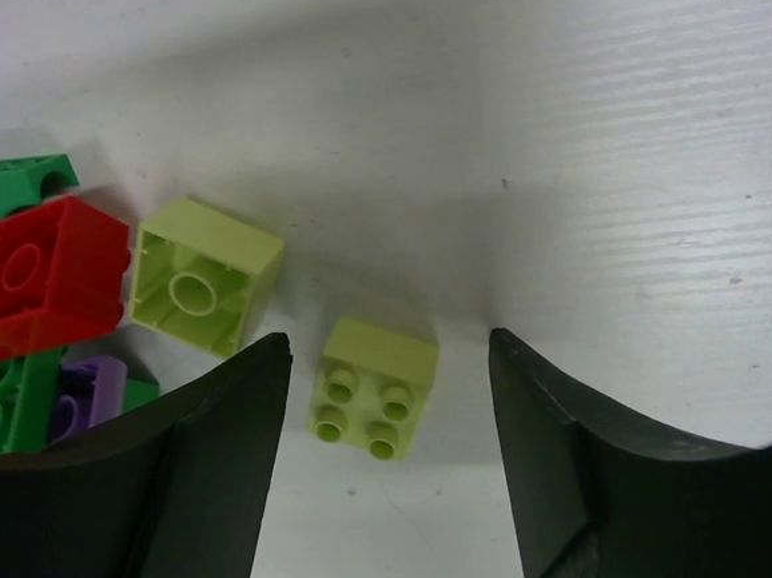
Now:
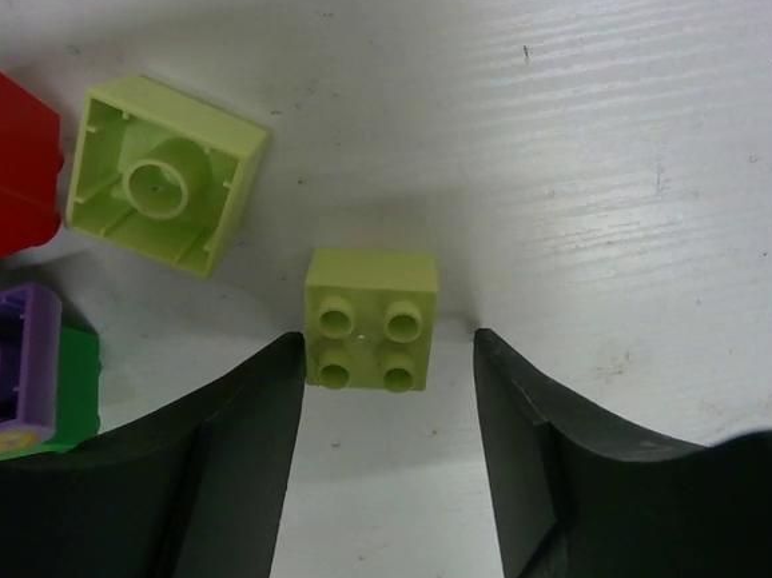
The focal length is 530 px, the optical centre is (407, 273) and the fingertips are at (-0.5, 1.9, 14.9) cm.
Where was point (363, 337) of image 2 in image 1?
[360, 408]
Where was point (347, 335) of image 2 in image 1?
[347, 404]
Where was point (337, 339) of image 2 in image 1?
[338, 406]
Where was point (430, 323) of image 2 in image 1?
[418, 410]
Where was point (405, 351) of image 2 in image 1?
[392, 428]
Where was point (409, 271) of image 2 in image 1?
[407, 362]
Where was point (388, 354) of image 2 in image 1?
[377, 427]
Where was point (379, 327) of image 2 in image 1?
[374, 405]
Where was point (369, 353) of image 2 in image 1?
[361, 422]
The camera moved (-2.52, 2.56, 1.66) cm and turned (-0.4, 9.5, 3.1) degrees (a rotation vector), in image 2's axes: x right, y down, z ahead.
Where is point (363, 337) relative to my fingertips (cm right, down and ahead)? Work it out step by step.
Same point in image 1: (360, 408)
Lens distortion: small
Without the rotation = (360, 408) rotated by (0.4, -9.5, -3.1) degrees = (277, 413)
Parallax in x = 277 - 363 = -86 px
Pixels from centre = 277 - 407 = -130 px
Depth = (focal length × move right - pixels from centre × move ahead) / parallax = (530 × (-2.52) - (-130) × 1.66) / (-86) = (-1335.6 - (-215.8)) / (-86) = -1119.8 / (-86) = 13.0 cm
Right of the camera = (x - centre x) × depth / focal length = (363 - 407) × 13.0 / 530 = -1.1 cm
Down from the camera = (y - centre y) × depth / focal length = (337 - 273) × 13.0 / 530 = 1.6 cm
From the fingertips = (right, down, depth) - fingertips = (-1.1, 1.6, 13.0) - (-0.5, 1.9, 14.9) = (-0.6, -0.3, -1.9) cm
Between the fingers? maybe
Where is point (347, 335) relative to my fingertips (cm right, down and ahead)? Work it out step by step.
Same point in image 1: (347, 404)
Lens distortion: small
Without the rotation = (347, 404) rotated by (0.4, -9.5, -3.1) degrees = (263, 410)
Parallax in x = 263 - 347 = -84 px
Pixels from centre = 263 - 407 = -144 px
Depth = (focal length × move right - pixels from centre × move ahead) / parallax = (530 × (-2.52) - (-144) × 1.66) / (-84) = (-1335.6 - (-239.04)) / (-84) = -1096.56 / (-84) = 13.1 cm
Right of the camera = (x - centre x) × depth / focal length = (347 - 407) × 13.1 / 530 = -1.5 cm
Down from the camera = (y - centre y) × depth / focal length = (335 - 273) × 13.1 / 530 = 1.5 cm
From the fingertips = (right, down, depth) - fingertips = (-1.5, 1.5, 13.1) - (-0.5, 1.9, 14.9) = (-1.0, -0.4, -1.8) cm
Between the fingers? maybe
